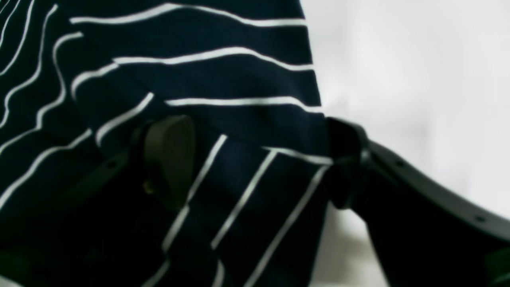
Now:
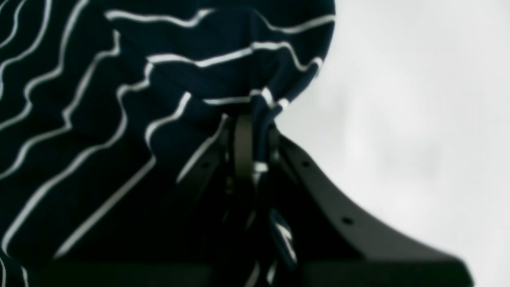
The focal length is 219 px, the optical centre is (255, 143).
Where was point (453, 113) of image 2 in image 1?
[474, 95]
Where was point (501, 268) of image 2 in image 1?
out of view
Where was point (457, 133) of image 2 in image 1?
[482, 119]
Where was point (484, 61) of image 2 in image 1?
[507, 33]
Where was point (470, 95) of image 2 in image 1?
[494, 73]
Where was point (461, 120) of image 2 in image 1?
[486, 103]
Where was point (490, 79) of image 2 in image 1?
out of view
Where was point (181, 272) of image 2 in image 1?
on the gripper
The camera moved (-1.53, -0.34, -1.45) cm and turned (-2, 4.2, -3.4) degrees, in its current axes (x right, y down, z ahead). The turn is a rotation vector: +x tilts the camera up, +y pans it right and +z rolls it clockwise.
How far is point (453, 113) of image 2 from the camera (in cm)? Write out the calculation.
Match in image 1: (474, 95)
Lens distortion: small
With the camera's turn undone = (474, 95) rotated by (2, -4.2, 3.4) degrees = (448, 102)
Shift in y = 102 - 113 = -11 px
Pixels from centre = 102 - 143 = -41 px
Depth = (focal length * move down - pixels from centre * move ahead) / shift = (219 * (-0.34) - (-41) * (-1.45)) / (-11) = (-74.46 - 59.45) / (-11) = -133.91 / (-11) = 12.2 cm
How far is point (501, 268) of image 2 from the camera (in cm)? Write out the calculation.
Match in image 1: out of view, so can't triangulate
Depth by eye: about 12.8 cm
